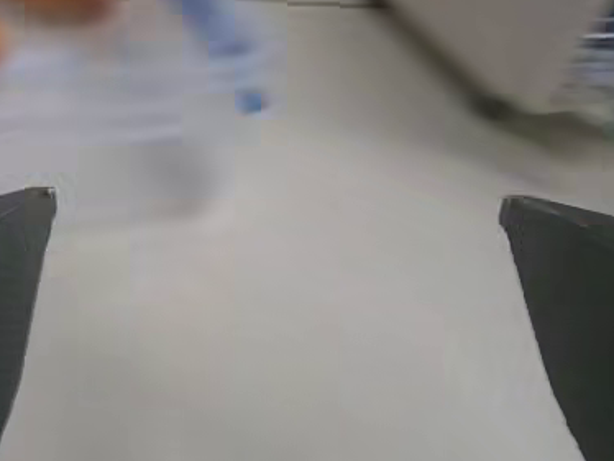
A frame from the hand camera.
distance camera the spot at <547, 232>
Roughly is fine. The camera is 9 centimeters from the spot at <547, 232>.
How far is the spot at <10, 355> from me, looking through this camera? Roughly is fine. 8 centimeters.
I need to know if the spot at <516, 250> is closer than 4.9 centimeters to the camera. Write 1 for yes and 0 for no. 0
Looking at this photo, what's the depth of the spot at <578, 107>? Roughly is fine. Approximately 29 centimeters.
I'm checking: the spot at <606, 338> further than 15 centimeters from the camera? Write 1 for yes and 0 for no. 0
